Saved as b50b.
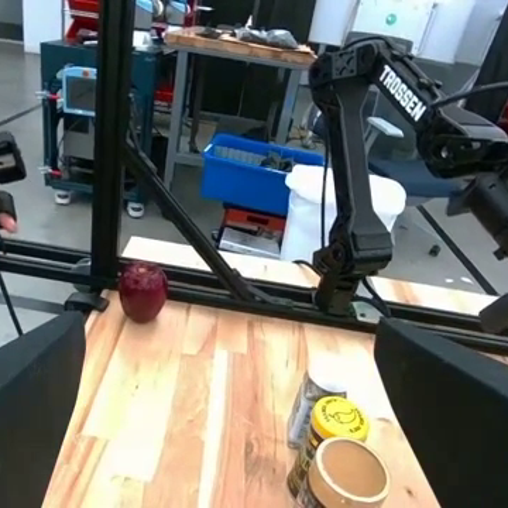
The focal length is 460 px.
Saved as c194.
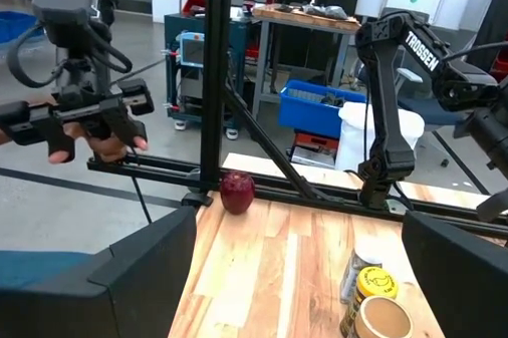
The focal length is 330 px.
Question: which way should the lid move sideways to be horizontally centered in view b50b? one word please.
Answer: left

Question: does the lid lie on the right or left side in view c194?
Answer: right

